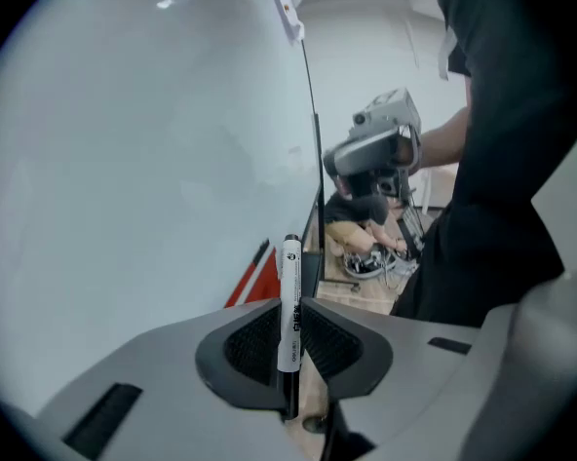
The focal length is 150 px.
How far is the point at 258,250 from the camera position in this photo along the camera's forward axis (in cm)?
15.0

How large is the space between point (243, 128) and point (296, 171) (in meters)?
0.187

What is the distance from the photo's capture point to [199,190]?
80mm

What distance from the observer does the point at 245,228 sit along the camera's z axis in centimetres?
12.9

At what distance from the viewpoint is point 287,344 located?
0.321 feet

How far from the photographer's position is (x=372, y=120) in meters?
0.158

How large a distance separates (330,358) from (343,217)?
1140 millimetres

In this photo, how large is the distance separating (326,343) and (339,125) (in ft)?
6.904

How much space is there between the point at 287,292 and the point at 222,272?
0.167 feet

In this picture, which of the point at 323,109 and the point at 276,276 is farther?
the point at 323,109

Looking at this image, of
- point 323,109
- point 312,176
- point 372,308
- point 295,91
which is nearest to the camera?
point 295,91

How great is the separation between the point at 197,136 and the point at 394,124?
0.221 m

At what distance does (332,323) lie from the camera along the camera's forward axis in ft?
0.229

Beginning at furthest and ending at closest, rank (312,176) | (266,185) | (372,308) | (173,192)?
(372,308)
(312,176)
(266,185)
(173,192)

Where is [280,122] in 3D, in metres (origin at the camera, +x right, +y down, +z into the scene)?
(-0.013, -0.167, 0.195)

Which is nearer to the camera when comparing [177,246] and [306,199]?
[177,246]

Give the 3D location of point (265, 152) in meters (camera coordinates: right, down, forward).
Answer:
(-0.027, -0.091, 0.158)

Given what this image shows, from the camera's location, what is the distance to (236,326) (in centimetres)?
6.5

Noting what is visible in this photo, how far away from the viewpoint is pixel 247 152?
124 mm

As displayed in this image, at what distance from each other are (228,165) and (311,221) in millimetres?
330

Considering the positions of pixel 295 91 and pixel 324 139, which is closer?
pixel 295 91

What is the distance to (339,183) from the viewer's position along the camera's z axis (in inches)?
7.36

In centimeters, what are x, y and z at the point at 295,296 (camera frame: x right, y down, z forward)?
(0.6, 5.1, 10.8)
